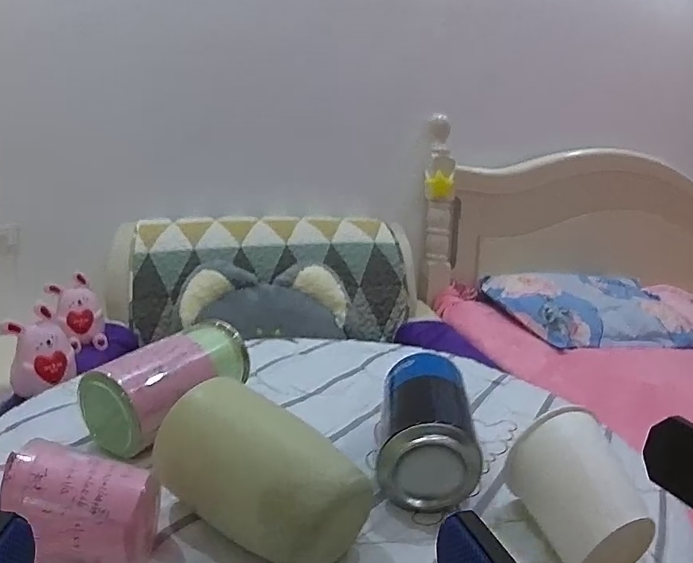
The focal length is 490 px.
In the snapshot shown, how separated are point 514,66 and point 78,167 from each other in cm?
130.3

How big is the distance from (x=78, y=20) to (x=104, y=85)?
228mm

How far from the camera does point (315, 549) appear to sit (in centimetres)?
20.1

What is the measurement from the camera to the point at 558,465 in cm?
23.9

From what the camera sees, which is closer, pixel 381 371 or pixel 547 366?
pixel 381 371

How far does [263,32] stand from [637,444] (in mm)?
1249

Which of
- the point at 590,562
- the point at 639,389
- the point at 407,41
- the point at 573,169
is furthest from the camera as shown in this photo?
the point at 573,169

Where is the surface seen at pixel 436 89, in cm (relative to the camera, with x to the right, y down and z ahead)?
(27.8, -55.1, 131.9)

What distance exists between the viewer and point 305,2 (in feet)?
3.922

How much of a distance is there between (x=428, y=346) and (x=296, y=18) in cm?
91.7

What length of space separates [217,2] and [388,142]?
1.974ft

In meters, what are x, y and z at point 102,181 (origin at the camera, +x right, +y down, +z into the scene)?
(-0.642, -0.296, 1.198)

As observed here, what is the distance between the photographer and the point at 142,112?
1.181 metres

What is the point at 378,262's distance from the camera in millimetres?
1220

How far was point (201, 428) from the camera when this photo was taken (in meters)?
0.234

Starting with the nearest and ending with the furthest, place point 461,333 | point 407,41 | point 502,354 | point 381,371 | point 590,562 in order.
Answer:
1. point 590,562
2. point 381,371
3. point 502,354
4. point 461,333
5. point 407,41

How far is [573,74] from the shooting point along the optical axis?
1.389 meters

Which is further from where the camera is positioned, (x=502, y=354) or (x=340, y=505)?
(x=502, y=354)

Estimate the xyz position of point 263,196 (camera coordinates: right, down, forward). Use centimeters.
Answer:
(-21.6, -23.1, 129.5)

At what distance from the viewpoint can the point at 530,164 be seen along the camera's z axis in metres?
1.407

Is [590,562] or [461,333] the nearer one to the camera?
[590,562]

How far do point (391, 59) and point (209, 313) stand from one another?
0.862m

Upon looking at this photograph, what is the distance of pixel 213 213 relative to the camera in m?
1.280
